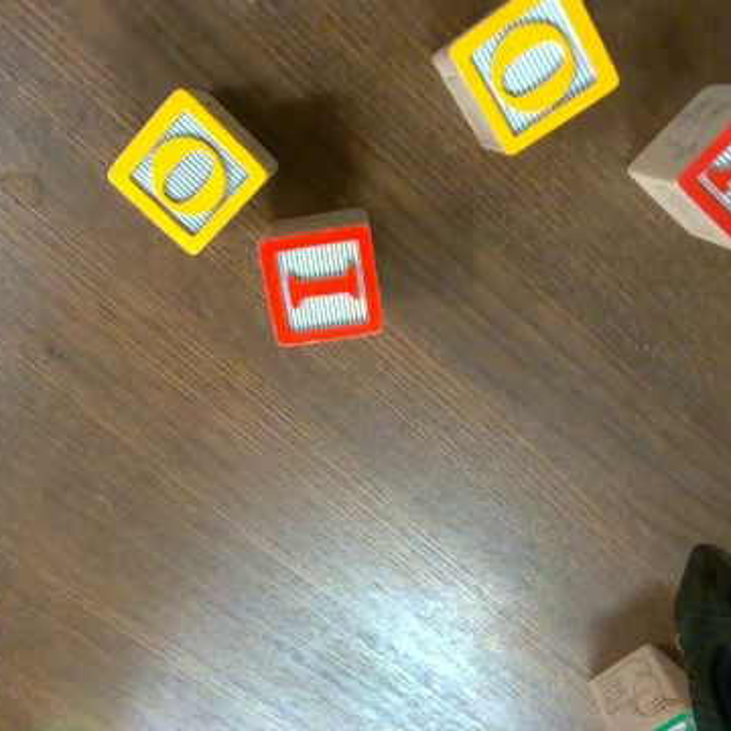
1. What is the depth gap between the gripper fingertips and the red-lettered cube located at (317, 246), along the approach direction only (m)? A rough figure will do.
0.10m.
